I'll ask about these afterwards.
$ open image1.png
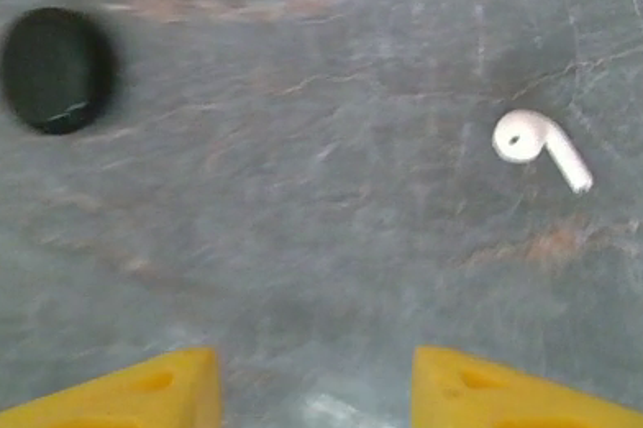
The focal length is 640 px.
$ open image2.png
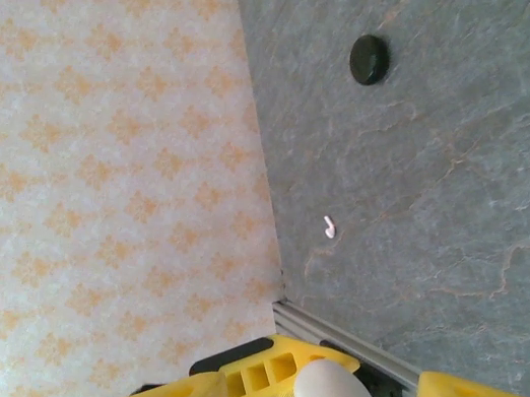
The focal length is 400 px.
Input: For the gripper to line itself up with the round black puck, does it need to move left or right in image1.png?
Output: left
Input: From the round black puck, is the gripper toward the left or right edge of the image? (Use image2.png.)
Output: left
